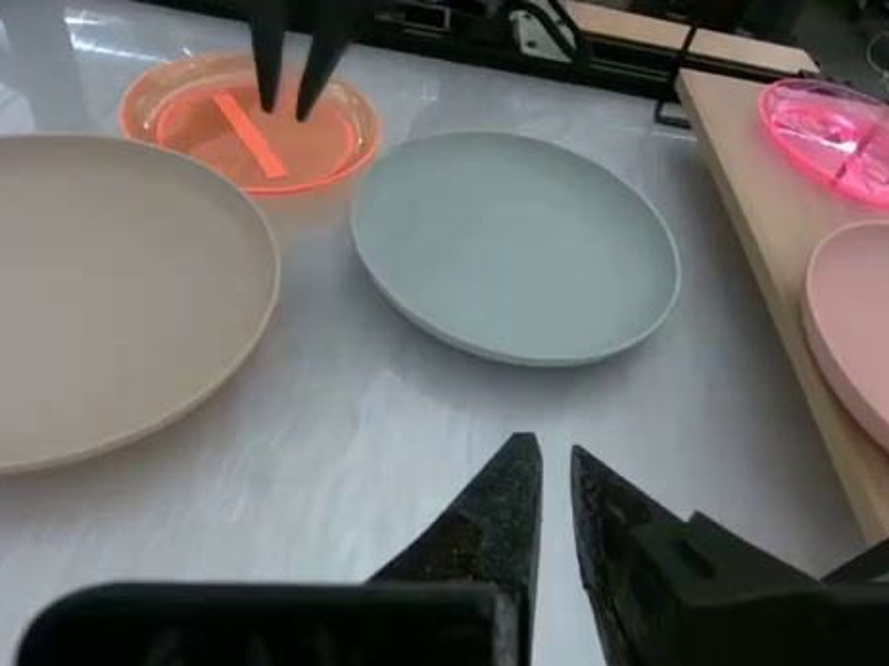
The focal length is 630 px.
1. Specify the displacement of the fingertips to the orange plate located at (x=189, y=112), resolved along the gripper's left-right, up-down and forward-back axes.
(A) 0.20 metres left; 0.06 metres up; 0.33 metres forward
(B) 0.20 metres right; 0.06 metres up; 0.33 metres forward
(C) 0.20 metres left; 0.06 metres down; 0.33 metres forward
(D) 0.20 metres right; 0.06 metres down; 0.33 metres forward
A
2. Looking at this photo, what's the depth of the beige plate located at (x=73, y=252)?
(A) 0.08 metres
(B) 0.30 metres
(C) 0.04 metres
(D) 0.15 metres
B
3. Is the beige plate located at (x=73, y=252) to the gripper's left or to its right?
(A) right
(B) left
B
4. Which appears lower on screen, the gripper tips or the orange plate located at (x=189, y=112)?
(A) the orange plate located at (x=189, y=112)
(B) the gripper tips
B
